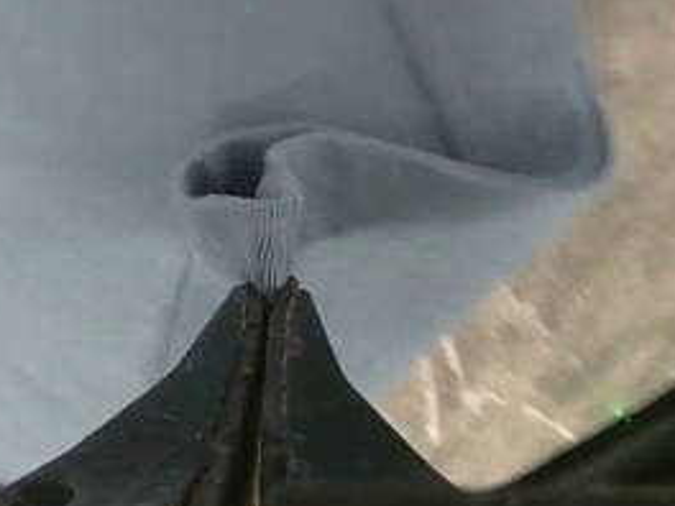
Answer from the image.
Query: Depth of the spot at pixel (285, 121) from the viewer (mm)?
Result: 155 millimeters
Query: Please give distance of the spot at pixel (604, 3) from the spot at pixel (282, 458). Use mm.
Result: 102 millimeters
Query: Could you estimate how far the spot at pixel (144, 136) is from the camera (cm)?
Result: 15.1 centimeters
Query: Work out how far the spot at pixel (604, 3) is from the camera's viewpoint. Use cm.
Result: 15.7 centimeters
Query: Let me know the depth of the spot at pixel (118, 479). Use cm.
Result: 8.1 centimeters
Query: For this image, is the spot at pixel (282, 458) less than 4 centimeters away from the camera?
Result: nope
